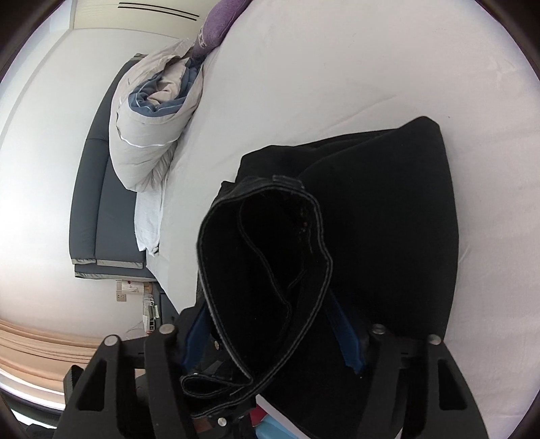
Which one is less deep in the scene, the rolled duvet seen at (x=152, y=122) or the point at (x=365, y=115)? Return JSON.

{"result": "point at (x=365, y=115)"}

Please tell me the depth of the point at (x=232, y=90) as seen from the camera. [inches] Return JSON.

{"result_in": 15.3}

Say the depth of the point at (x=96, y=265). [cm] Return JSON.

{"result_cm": 107.5}

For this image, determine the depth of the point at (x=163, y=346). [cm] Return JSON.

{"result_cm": 6.1}

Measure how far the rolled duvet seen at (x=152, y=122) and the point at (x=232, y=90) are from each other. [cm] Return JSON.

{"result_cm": 30.1}

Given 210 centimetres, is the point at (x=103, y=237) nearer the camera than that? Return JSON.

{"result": true}

